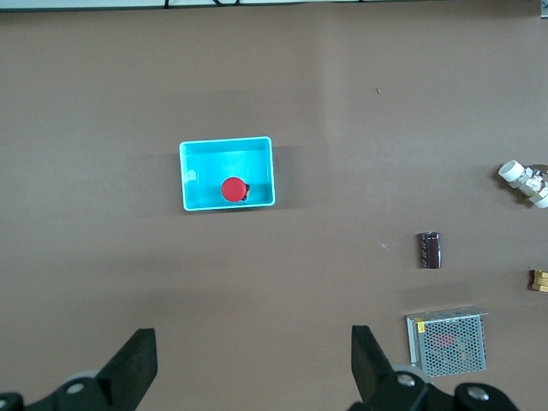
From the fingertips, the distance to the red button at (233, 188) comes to 14.1in.
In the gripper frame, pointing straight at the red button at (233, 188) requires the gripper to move up.
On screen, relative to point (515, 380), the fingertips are higher.
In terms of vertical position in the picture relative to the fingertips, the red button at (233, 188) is further up.
